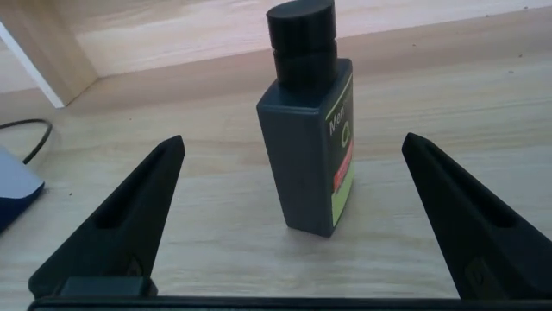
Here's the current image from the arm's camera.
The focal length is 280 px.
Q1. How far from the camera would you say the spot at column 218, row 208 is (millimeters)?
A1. 235

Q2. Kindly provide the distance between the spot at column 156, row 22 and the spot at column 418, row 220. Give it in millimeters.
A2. 474

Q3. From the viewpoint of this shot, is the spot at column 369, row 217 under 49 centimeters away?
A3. Yes.

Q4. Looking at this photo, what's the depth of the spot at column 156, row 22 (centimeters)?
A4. 45.8

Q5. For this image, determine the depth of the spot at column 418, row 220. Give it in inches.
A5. 7.6

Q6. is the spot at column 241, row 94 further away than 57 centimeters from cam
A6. No.

